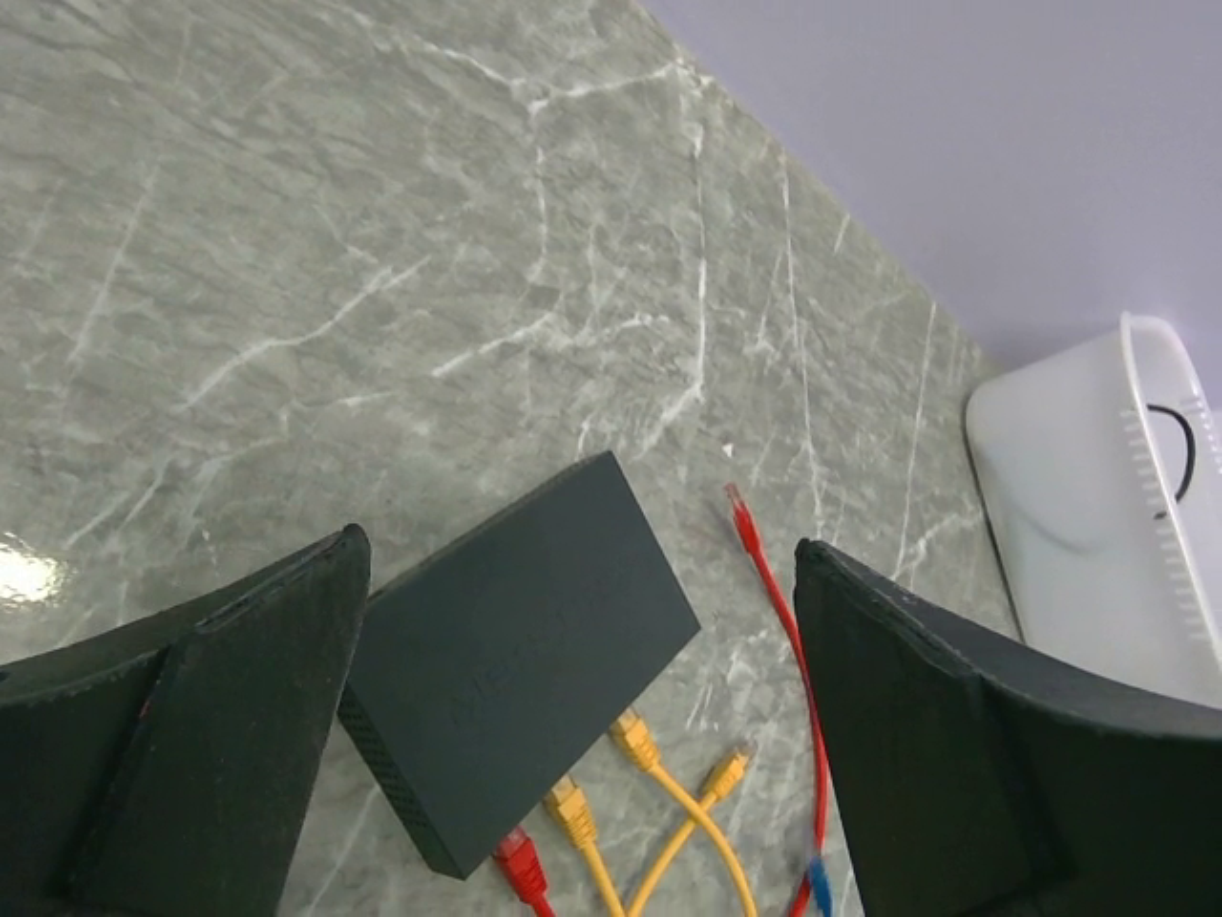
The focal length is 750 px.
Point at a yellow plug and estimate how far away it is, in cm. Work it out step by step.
Position in the image: (631, 730)
Edge pixels: (620, 717), (654, 768)
Span in pixels = √((654 − 620)² + (768 − 717)²) = 61 px
True span ≈ 2.9 cm
Depth = focal length × true span ÷ span in pixels = 750 × 2.9 ÷ 61 = 35.7 cm
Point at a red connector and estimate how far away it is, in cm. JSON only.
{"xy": [516, 854], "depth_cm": 28.1}
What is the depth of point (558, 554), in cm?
31.6
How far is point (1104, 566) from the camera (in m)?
0.598
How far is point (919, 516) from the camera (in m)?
0.595
